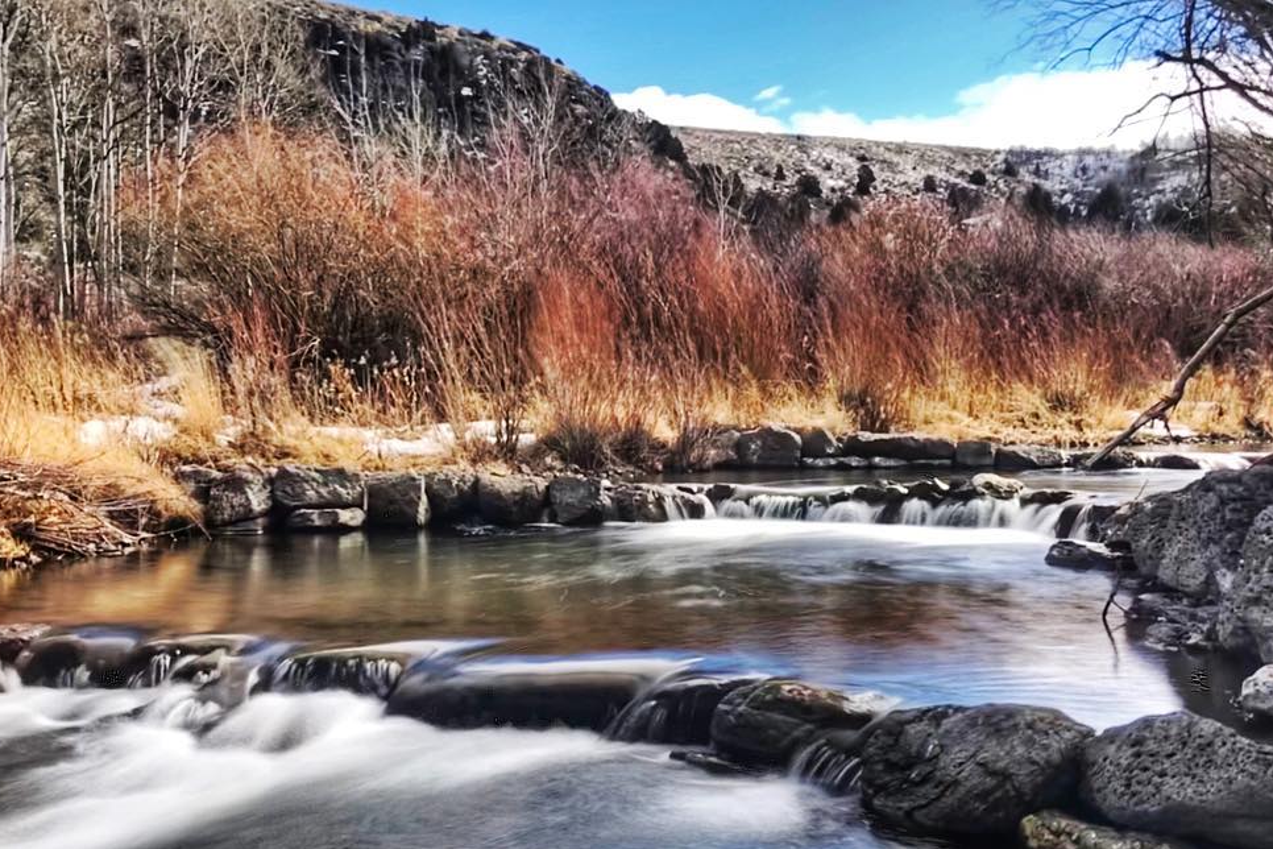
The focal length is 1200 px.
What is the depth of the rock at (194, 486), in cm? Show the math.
Endpoints: (174, 470), (210, 489)
Physical size ≈ 24.4 cm
Size in pixels = √((210 − 174)² + (489 − 470)²) = 41 px
Distance = focal length × physical size / size in pixels = 1200 × 24.4 / 41 = 714.1 cm
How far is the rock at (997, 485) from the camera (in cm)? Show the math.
Endpoints: (970, 480), (1022, 493)
Physical size ≈ 33.2 cm
Size in pixels = √((1022 − 970)² + (493 − 480)²) = 54 px
Distance = focal length × physical size / size in pixels = 1200 × 33.2 / 54 = 737.8 cm
